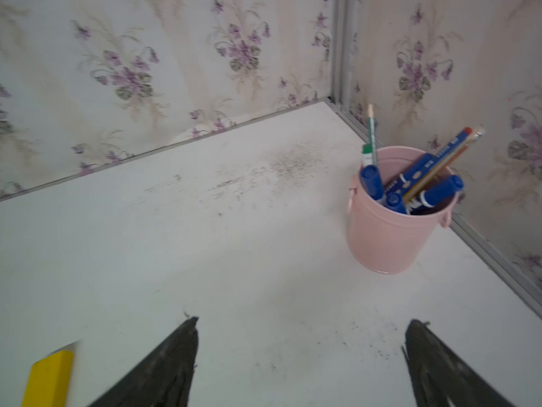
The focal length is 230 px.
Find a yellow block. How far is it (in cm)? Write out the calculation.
Position in the image: (45, 392)
Endpoints: (30, 376), (68, 383)
Span in pixels = √((68 − 30)² + (383 − 376)²) = 39 px
Real span ≈ 3.9 cm
Distance = focal length × real span / span in pixels = 230 × 3.9 / 39 = 23.0 cm
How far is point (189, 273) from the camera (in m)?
0.306
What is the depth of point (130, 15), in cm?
38.5
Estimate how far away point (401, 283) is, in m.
0.281
